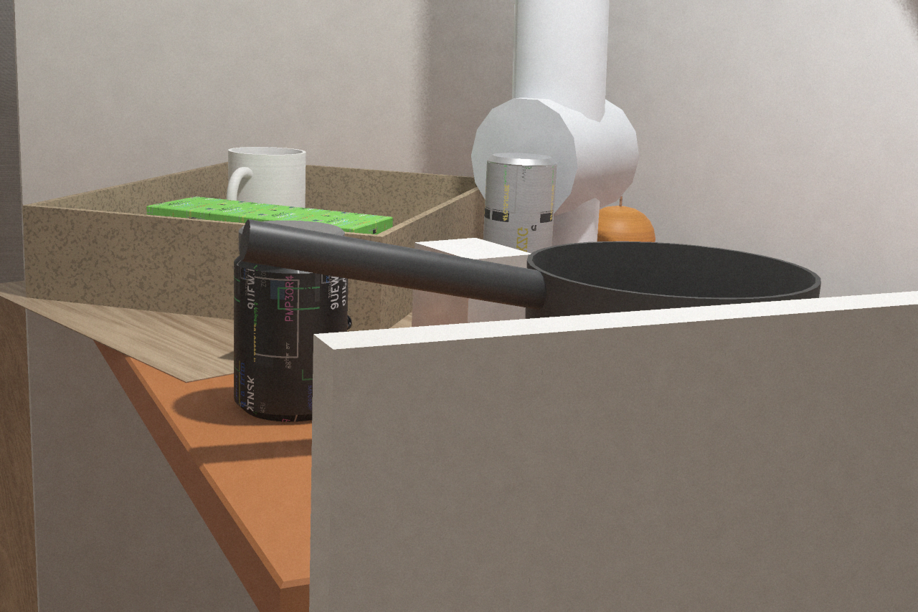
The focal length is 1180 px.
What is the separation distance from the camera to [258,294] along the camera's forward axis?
663mm

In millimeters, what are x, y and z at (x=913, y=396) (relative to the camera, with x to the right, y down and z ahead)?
(190, 38, 492)

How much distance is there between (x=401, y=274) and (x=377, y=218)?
360 mm

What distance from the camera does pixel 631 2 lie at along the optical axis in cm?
148.3

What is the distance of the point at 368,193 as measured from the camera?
1275 mm

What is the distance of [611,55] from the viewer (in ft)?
5.025

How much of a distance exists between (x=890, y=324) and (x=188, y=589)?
3.939 ft

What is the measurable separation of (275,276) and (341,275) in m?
0.054

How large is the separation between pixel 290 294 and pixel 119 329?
26.0cm

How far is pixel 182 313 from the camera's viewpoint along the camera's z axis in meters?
0.919

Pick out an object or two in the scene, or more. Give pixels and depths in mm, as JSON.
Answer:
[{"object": "jar", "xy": [282, 332], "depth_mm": 664}]

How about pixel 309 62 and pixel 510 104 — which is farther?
pixel 309 62

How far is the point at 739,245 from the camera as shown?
132.0 cm

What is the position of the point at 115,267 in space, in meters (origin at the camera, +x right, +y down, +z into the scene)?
(-0.270, -0.030, 0.925)

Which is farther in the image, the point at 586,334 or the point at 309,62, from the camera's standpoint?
the point at 309,62

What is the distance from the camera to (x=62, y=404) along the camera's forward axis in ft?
4.527

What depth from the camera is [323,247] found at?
611mm

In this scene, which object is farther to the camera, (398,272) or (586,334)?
(398,272)
